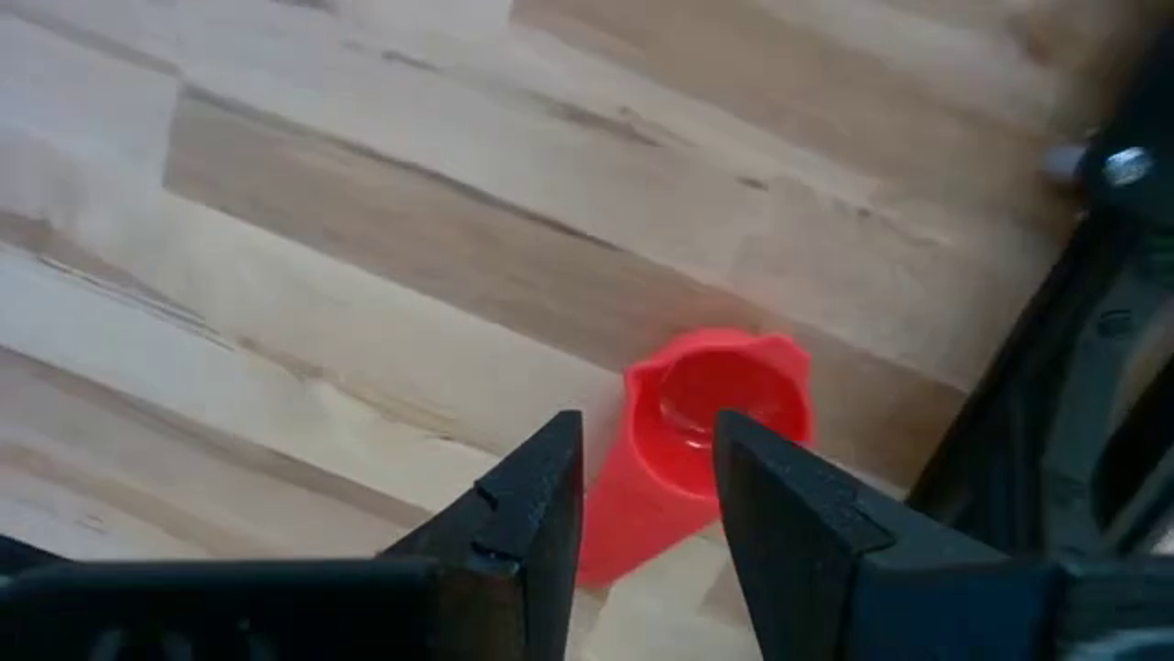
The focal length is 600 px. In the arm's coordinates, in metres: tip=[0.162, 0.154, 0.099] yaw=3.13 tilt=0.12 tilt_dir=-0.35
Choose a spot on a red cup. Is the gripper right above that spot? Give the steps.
Red cup: pixel (723, 368)
Going straight down, the gripper lands at: (663, 287)
Gap right in the image ≈ 0.020 m
Gap up in the image ≈ -0.018 m
Image right, in the arm's axes = (cos(yaw), sin(yaw)) = (cos(3.13), sin(3.13)) = (-1.000, 0.012)
Image up, in the arm's axes = (-sin(yaw), cos(yaw)) = (-0.012, -1.000)
Move = gap right × image right + gap up × image up = 0.020 × (-1.000, 0.012) + (-0.018) × (-0.012, -1.000) = (-0.020, 0.018) m
Target = tip + move = (0.162, 0.154) + (-0.020, 0.018) = (0.142, 0.172) m
Length of the move = √((-0.020)² + 0.018²) = 0.027 m
Lined up (within 0.02 m)? 0.027 ≥ 0.02, so no
